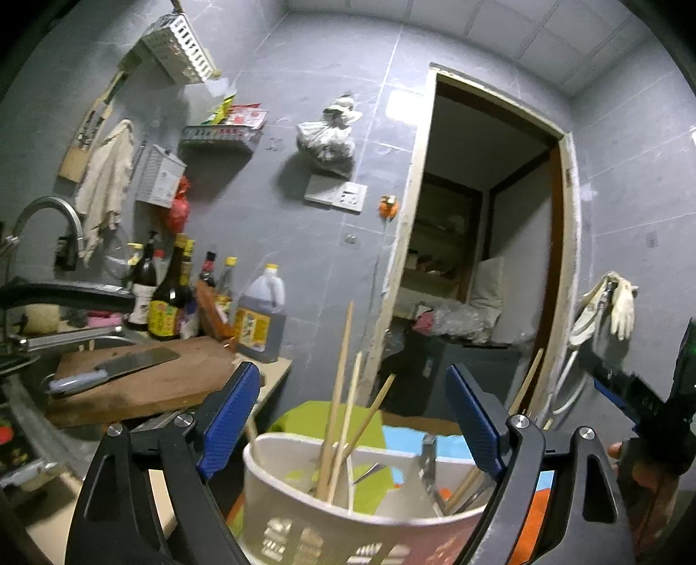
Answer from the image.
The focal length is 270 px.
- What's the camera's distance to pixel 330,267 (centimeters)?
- 74.1 cm
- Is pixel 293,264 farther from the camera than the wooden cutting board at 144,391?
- yes
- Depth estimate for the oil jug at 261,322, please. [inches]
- 25.0 in
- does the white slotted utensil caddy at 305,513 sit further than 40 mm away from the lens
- yes
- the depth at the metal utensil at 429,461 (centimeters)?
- 16.3 cm
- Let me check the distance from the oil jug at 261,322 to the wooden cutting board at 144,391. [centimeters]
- 37.4 cm
